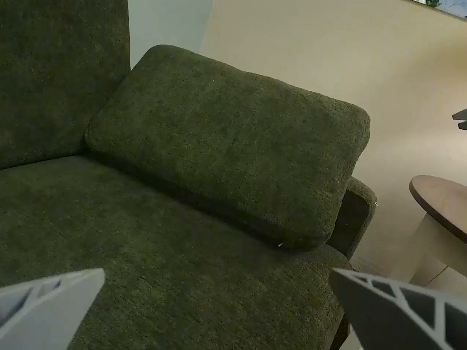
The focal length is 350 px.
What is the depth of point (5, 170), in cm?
56.7
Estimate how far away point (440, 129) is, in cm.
132.6
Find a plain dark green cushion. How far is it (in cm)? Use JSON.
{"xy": [264, 150], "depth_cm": 56.0}
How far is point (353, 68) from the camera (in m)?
1.44
